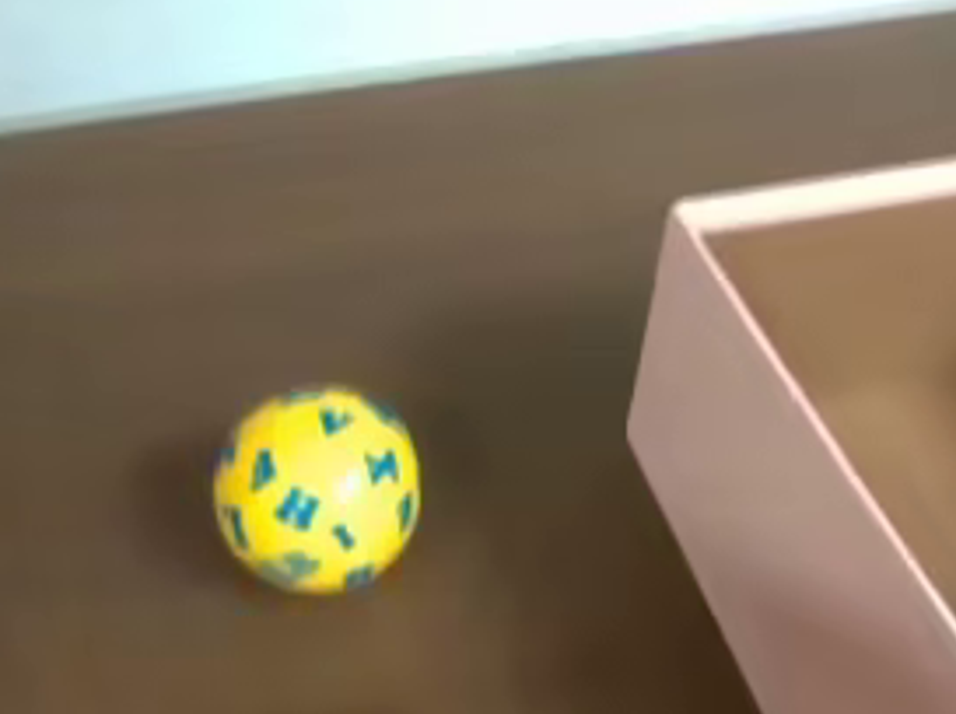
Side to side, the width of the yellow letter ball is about 2.5 inches.
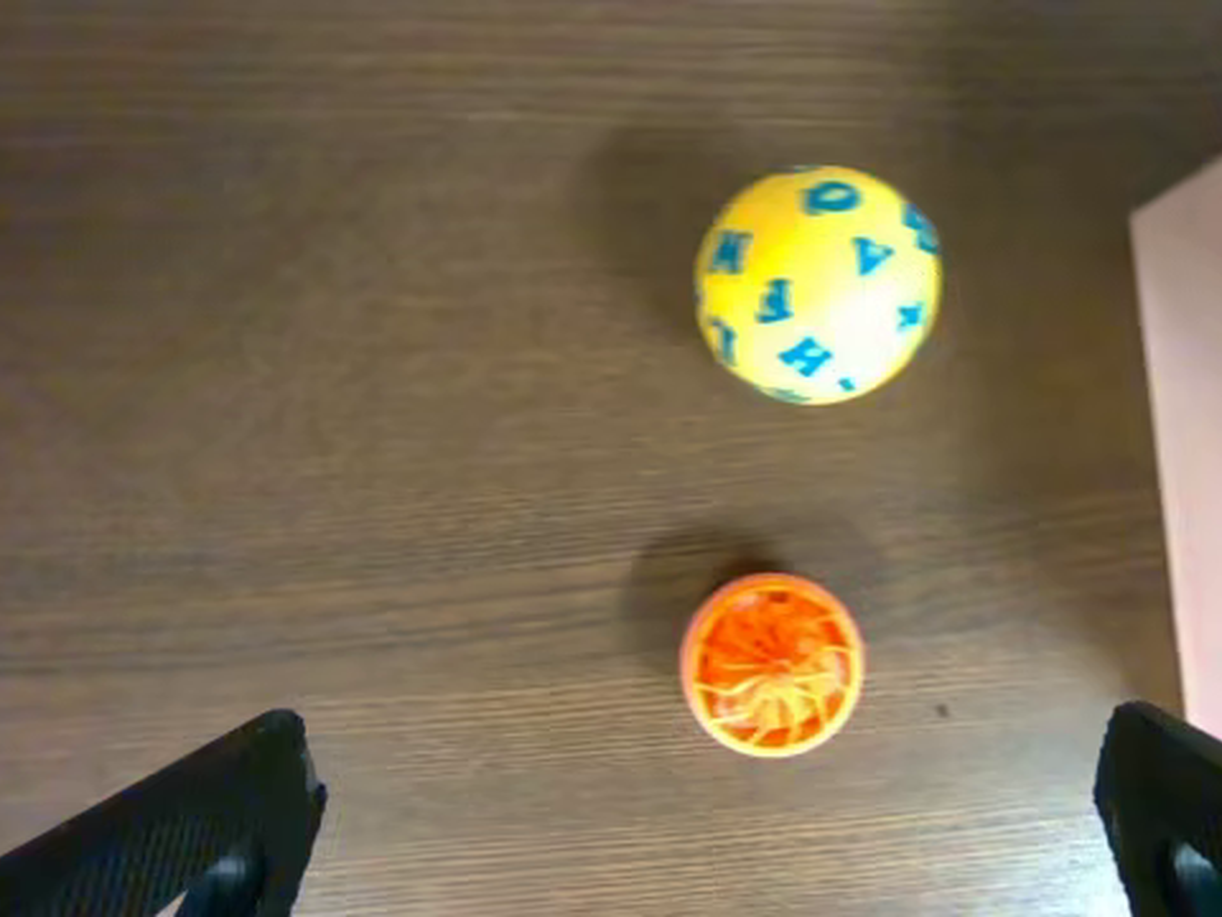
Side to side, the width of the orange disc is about 2.0 inches.
